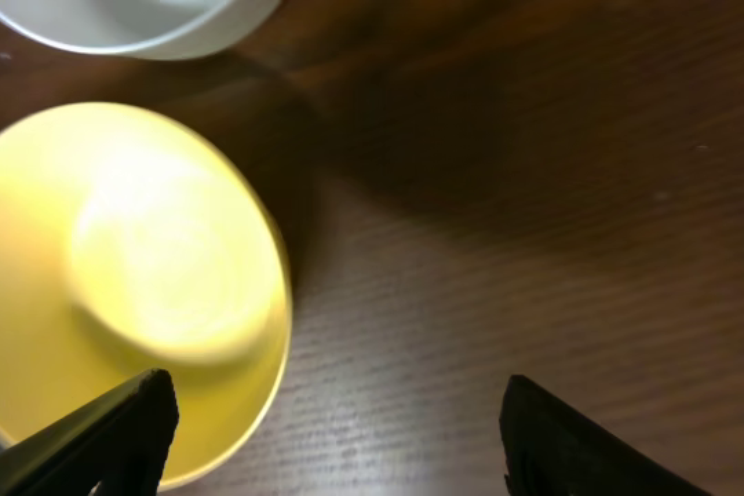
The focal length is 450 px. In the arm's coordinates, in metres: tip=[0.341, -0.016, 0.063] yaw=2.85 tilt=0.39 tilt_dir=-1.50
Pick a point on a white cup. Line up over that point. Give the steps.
White cup: at (160, 40)
Where the gripper would land: (361, 325)
Offset right in the image ≈ -0.056 m
Offset up in the image ≈ 0.093 m
Image right, in the arm's axes = (cos(yaw), sin(yaw)) = (cos(2.85), sin(2.85)) = (-0.958, 0.287)
Image up, in the arm's axes = (-sin(yaw), cos(yaw)) = (-0.287, -0.958)
Move = offset right * image right + offset up * image up = -0.056 * (-0.958, 0.287) + 0.093 * (-0.287, -0.958) = (0.027, -0.105) m
Target = tip + move = (0.341, -0.016) + (0.027, -0.105) = (0.368, -0.121) m
Distance to move = sqrt(0.027^2 + (-0.105)^2) = 0.108 m
Lined up before moving (within 0.02 m)? 0.108 >= 0.02, so no
